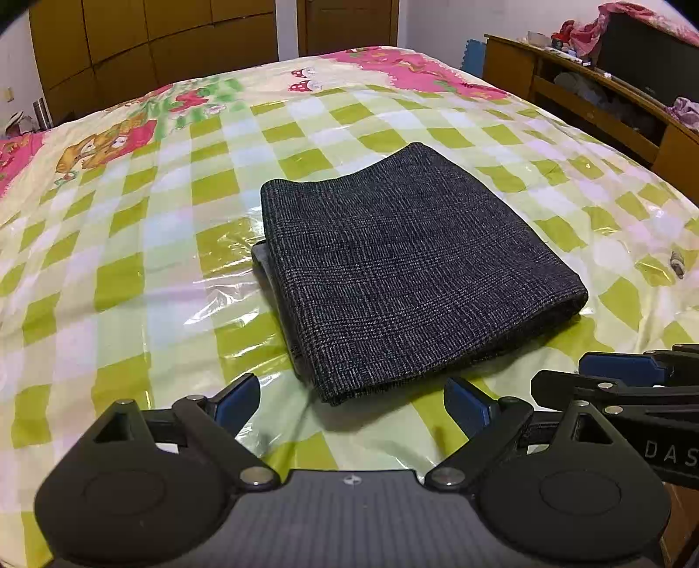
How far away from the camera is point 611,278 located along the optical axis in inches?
10.19

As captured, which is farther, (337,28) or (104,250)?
(337,28)

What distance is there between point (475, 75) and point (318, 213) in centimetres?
219.1

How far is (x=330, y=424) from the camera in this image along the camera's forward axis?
18.5cm

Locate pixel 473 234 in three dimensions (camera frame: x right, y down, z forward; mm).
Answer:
(100, -56, 253)

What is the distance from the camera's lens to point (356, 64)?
779 millimetres

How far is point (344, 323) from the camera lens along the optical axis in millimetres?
187

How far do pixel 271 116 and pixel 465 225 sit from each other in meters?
0.392

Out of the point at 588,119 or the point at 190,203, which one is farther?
the point at 588,119

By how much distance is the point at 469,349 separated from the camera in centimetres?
18.4

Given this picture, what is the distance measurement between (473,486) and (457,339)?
0.137 m

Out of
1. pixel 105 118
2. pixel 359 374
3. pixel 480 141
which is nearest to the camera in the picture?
pixel 359 374

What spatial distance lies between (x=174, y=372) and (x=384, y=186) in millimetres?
226

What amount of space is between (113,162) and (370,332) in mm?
556

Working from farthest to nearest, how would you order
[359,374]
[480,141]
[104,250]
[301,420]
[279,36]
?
[279,36], [480,141], [104,250], [301,420], [359,374]

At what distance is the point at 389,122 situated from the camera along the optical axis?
16.75 inches

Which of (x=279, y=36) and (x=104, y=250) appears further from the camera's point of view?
(x=279, y=36)

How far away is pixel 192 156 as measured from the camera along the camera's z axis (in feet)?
1.294

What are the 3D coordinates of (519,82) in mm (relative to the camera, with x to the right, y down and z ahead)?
(762, -1006, 1095)

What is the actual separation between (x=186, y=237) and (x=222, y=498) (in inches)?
11.25

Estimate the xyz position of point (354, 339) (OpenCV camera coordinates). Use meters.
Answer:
(0.001, 0.020, 0.181)

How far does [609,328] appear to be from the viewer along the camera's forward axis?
0.215 m

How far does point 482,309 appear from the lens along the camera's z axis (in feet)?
0.644
